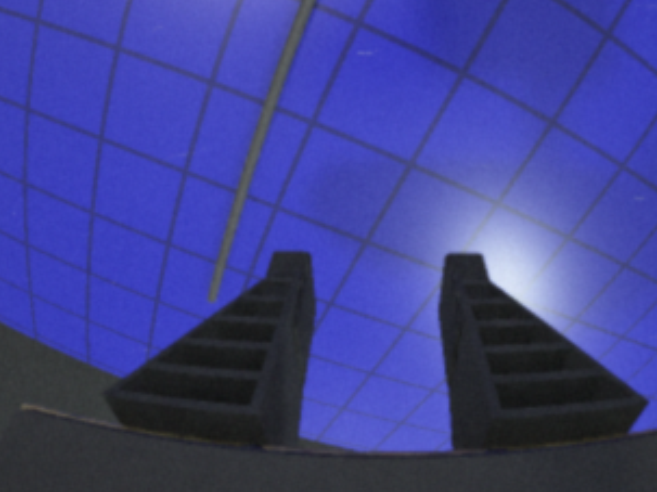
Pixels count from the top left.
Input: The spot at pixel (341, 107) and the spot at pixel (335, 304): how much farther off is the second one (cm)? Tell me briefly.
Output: 7 centimeters, approximately.
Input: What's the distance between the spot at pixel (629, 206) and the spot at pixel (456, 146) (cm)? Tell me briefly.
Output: 10 centimeters or so.
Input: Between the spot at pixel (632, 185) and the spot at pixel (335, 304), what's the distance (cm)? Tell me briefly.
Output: 16 centimeters
